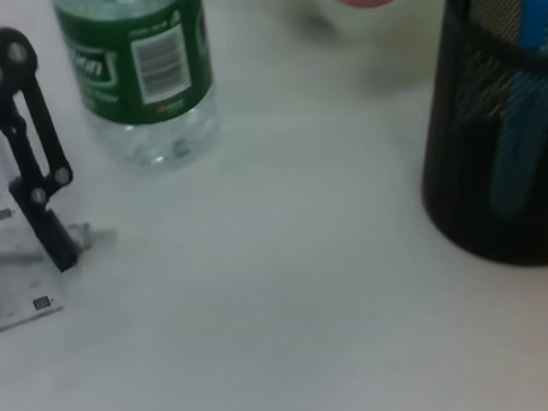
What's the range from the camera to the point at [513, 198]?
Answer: 31.3 cm
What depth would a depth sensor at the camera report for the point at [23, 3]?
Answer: 47.4 cm
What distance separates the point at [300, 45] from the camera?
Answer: 43.7 cm
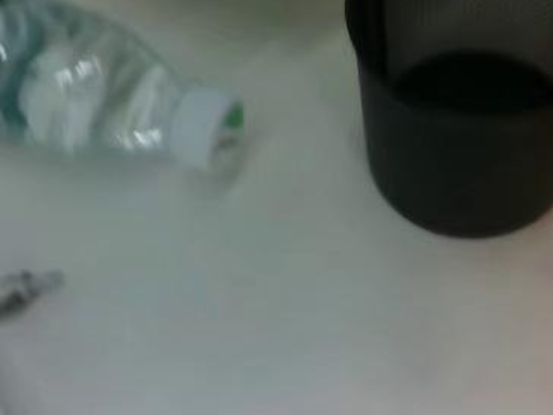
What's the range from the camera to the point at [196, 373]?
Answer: 34.4 cm
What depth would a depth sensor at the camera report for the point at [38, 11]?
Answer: 35.1 cm
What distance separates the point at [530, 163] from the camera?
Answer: 29.2 cm
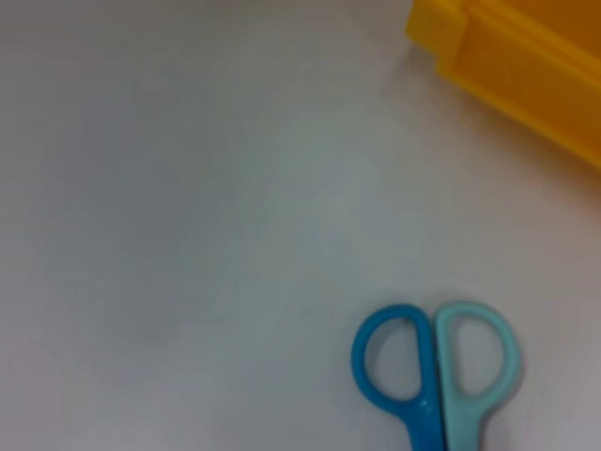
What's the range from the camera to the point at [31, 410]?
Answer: 18.5 cm
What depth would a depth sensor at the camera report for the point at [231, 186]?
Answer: 19.4 cm
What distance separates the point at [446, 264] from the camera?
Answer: 19.1 cm
